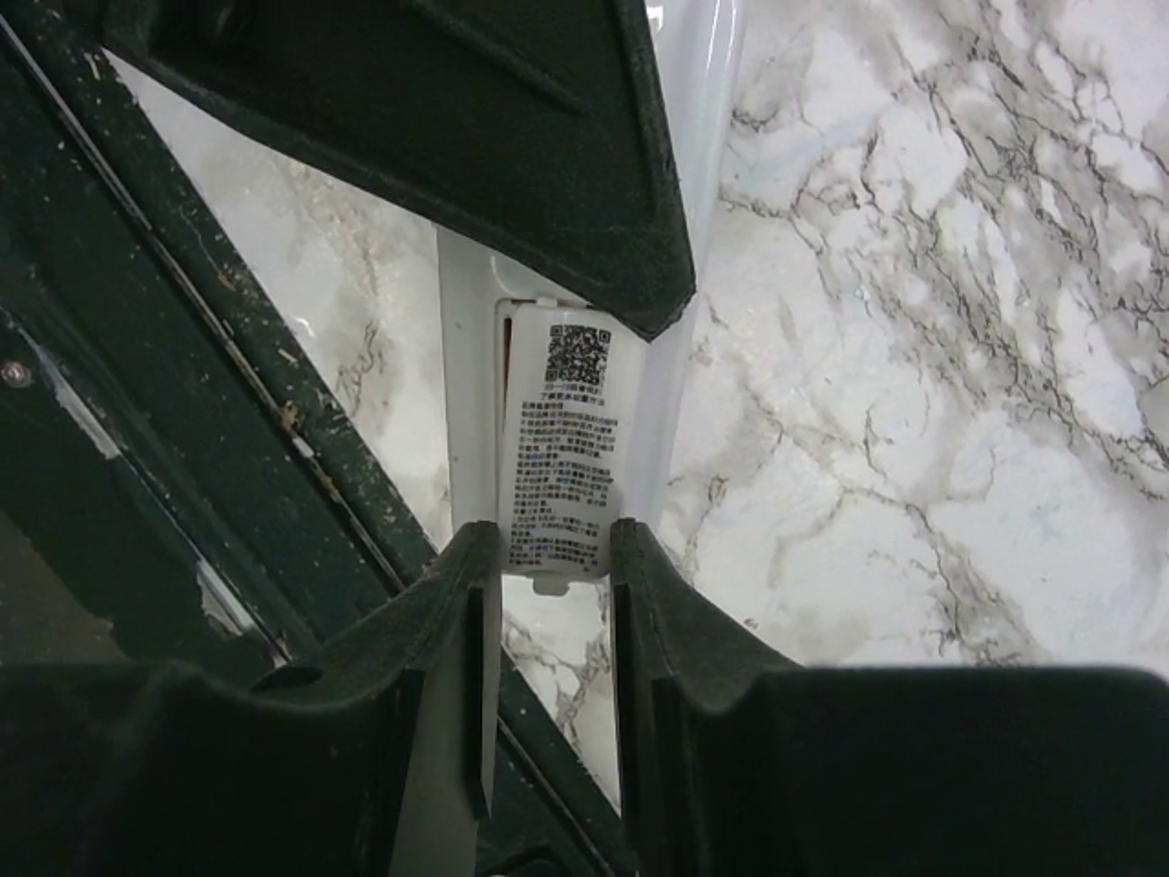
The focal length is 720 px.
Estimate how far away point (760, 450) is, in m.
0.32
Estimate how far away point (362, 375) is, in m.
0.30
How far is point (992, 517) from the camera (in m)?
0.33
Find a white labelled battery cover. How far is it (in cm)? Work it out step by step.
Pixel: (574, 360)
Opposite edges: (560, 575), (579, 309)
Size in pixels = sqrt((579 - 560)^2 + (575 - 309)^2) = 267 px
Actual size: about 5.3 cm
Distance = focal length * actual size / size in pixels = 720 * 5.3 / 267 = 14.3 cm
